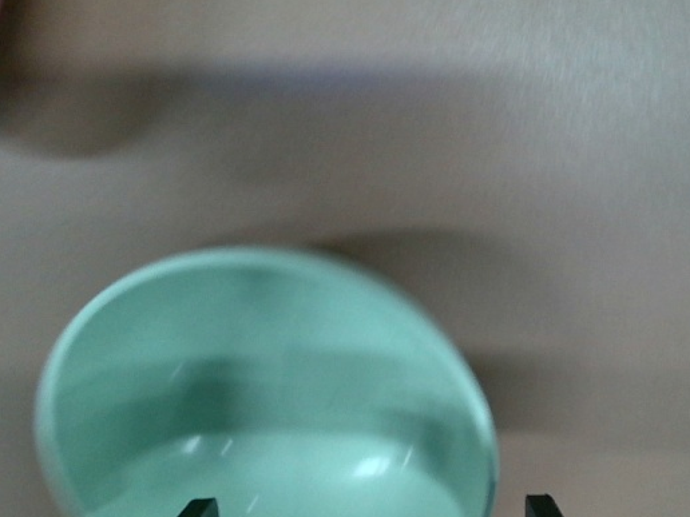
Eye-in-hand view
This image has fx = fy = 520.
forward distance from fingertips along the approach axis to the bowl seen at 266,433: 45 mm
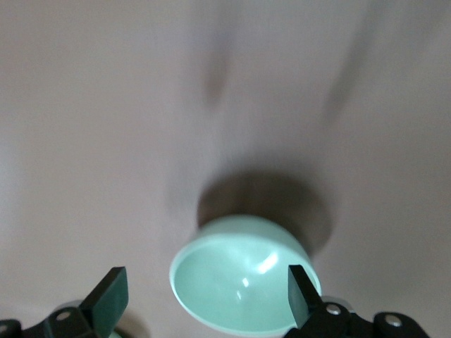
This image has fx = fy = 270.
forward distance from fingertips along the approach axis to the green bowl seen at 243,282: 121 mm
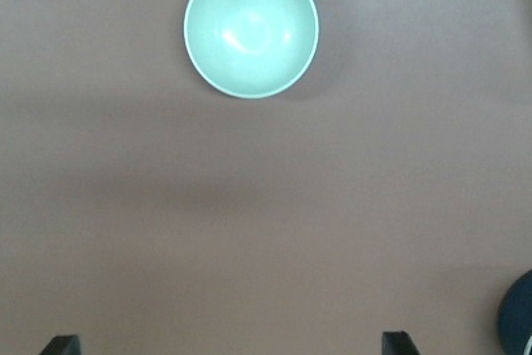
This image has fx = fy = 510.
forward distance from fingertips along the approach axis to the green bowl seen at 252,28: 410 mm
